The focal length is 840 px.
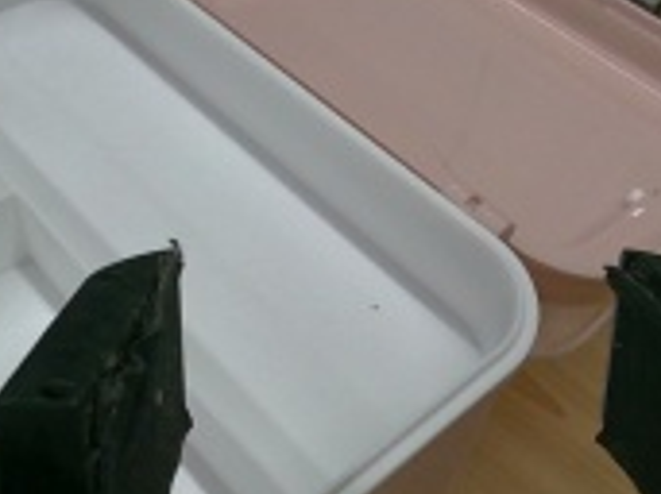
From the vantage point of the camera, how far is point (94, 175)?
0.235 metres

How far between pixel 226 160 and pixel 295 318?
59 mm

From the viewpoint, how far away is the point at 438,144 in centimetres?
27.7

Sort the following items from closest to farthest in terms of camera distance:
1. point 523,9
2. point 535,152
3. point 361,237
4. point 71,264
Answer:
point 71,264 → point 361,237 → point 535,152 → point 523,9

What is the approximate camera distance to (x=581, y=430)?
31.6cm

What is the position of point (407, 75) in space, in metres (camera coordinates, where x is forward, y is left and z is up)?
(0.303, -0.028, 0.062)

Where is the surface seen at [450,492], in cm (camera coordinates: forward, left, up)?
(29.5, -4.2, -8.7)

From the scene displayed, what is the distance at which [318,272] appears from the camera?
0.720 feet

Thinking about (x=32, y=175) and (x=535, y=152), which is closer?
(x=32, y=175)

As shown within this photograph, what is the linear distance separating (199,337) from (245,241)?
33 millimetres

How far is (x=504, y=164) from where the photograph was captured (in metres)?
0.275

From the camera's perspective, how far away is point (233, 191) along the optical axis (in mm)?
236

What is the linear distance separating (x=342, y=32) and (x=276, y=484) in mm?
191

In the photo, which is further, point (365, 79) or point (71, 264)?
point (365, 79)

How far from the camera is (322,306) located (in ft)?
0.697

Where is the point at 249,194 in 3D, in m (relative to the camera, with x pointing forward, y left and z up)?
(0.235, 0.023, 0.015)

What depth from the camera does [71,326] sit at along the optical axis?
81 mm

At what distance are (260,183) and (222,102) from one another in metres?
0.030

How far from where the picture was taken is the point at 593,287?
212mm

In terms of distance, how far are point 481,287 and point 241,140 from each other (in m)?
0.087

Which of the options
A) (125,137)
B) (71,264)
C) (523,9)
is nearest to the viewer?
(71,264)

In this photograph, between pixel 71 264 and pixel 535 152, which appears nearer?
pixel 71 264
